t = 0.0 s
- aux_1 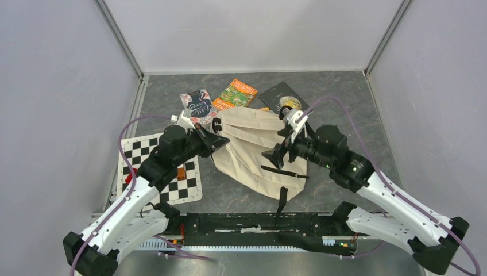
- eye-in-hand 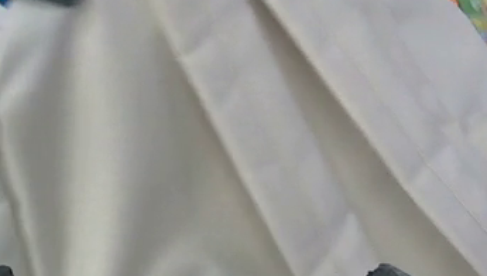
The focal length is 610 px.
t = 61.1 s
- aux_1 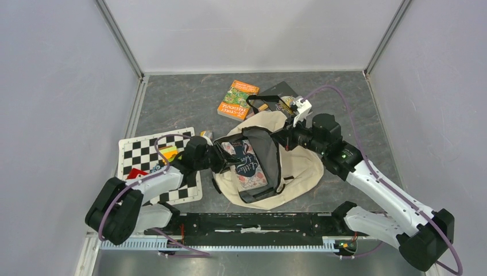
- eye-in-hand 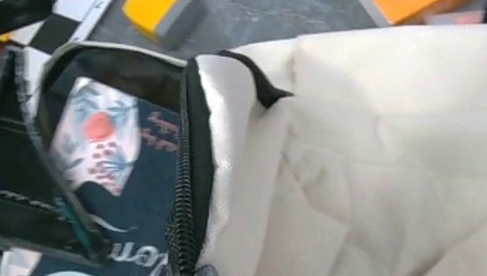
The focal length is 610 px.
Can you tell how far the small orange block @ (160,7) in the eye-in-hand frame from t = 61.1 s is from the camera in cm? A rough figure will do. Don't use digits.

Forty-seven centimetres.

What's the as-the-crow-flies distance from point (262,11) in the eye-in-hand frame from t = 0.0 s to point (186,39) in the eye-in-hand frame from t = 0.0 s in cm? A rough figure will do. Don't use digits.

Five centimetres.

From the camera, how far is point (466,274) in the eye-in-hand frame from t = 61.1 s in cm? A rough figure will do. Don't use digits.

Thirty-one centimetres.

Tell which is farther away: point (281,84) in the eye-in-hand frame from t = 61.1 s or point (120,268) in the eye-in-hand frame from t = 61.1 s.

Point (281,84) in the eye-in-hand frame from t = 61.1 s.

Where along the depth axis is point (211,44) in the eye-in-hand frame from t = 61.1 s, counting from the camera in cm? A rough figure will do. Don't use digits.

Forty-seven centimetres.

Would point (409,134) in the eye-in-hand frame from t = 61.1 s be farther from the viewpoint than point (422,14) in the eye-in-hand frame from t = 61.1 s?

No.

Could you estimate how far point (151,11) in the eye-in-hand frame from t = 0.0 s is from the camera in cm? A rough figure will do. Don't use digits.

Twenty-six centimetres.

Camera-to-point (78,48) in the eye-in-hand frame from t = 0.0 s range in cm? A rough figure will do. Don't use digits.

Twenty-four centimetres.

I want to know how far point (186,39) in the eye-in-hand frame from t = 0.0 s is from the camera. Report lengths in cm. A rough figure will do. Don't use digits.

Twenty-six centimetres.

